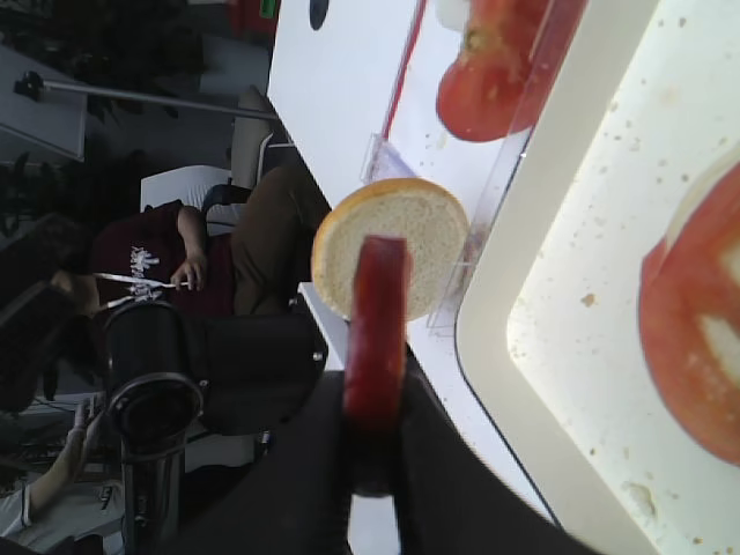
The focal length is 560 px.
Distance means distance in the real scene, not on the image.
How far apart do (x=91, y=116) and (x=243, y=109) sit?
66.58 inches

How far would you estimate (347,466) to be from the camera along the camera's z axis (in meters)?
0.099

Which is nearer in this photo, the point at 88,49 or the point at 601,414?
the point at 601,414

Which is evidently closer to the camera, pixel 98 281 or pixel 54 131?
pixel 54 131

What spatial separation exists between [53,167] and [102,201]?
0.293 m

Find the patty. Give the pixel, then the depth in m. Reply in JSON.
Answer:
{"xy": [375, 335], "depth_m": 0.093}

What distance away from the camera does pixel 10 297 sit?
0.313 meters

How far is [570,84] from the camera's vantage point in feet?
0.728

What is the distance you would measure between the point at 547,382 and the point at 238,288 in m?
1.503

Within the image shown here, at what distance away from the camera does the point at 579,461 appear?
233 millimetres

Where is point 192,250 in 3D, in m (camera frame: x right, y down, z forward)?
(-0.543, -0.029, 1.702)

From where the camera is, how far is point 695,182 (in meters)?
0.184

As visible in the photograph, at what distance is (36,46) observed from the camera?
266.7 cm

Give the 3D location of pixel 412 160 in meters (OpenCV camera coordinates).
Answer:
(0.026, -0.067, 0.380)

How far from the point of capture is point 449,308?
0.324 m

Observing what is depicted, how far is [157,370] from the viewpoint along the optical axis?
39.0 centimetres

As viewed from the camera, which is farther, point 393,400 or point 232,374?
point 232,374

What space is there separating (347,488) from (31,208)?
3477 mm
